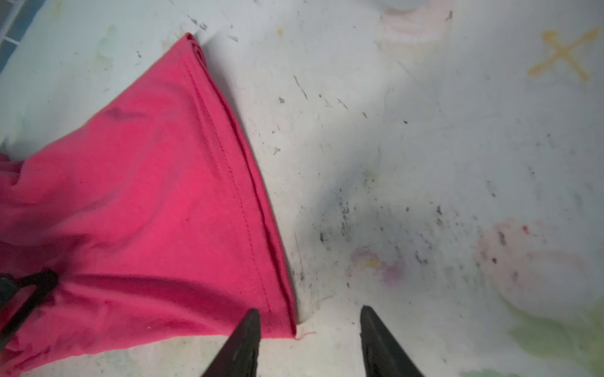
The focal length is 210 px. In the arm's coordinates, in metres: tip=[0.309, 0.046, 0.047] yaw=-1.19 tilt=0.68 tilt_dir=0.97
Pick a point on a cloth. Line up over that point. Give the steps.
Cloth: pixel (135, 207)
Where the gripper would land: (328, 291)
Error right in the picture ~ -0.164 m
Error up in the picture ~ 0.048 m
Picture right, in the arm's axes = (cos(yaw), sin(yaw)) = (cos(-1.19), sin(-1.19)) = (0.372, -0.928)
Picture up, in the arm's axes = (-sin(yaw), cos(yaw)) = (0.928, 0.372)
Move = error right * picture right + error up * picture up = -0.164 * (0.372, -0.928) + 0.048 * (0.928, 0.372) = (-0.016, 0.170) m
Target = tip + move = (0.309, 0.046) + (-0.016, 0.170) = (0.293, 0.216) m
Distance to move = sqrt((-0.016)**2 + 0.170**2) = 0.171 m
Lined up already (within 0.02 m)? 0.171 >= 0.02, so no
